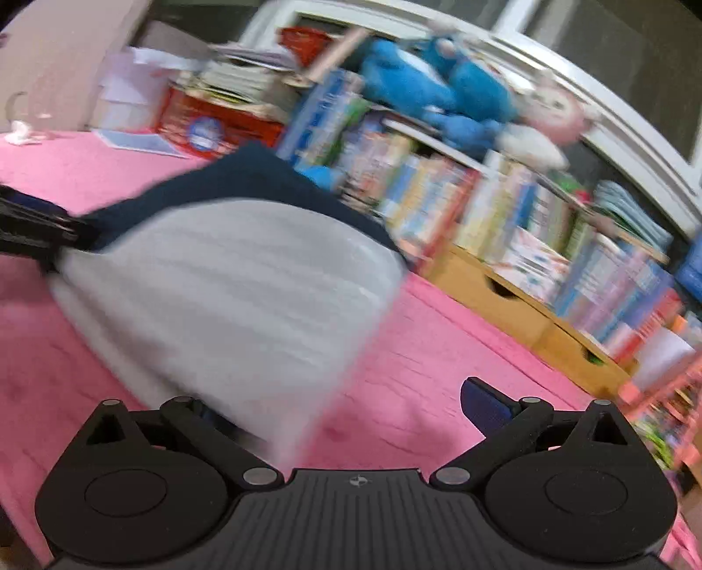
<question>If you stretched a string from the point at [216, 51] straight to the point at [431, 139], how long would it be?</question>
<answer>0.52 m</answer>
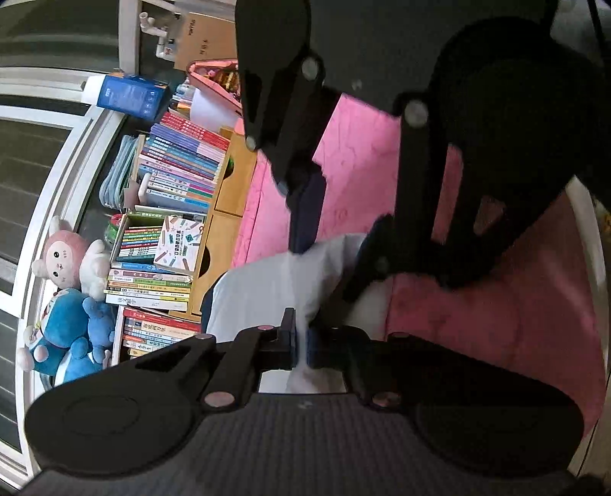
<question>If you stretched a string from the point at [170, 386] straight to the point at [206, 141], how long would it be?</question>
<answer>0.74 m</answer>
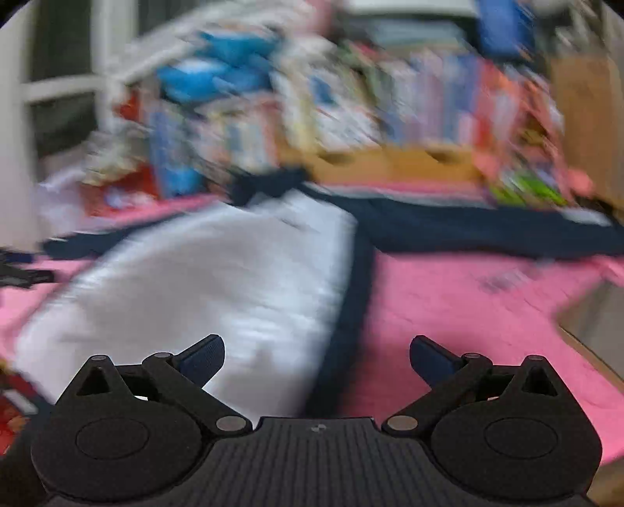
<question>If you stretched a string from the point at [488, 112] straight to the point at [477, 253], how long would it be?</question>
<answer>0.44 m</answer>
